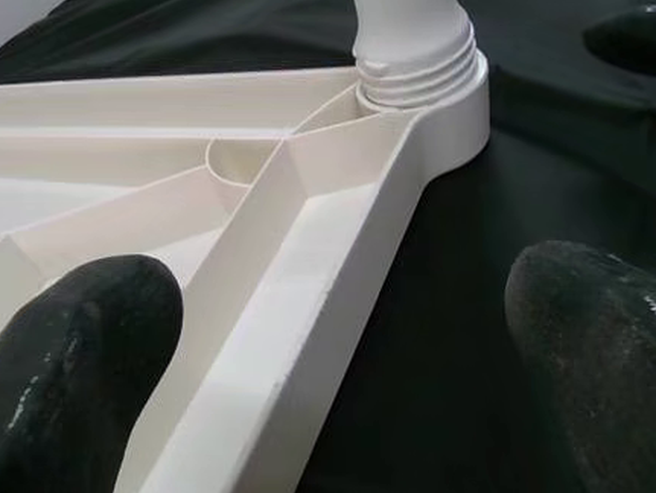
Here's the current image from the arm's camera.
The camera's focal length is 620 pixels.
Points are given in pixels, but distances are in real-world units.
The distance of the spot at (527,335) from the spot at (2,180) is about 339 mm.
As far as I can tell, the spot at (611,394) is 76 mm from the camera.
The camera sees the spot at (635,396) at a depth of 71 mm.
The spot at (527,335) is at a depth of 99 mm.
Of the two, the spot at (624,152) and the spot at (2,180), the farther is the spot at (2,180).
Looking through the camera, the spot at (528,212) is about 221 mm away.
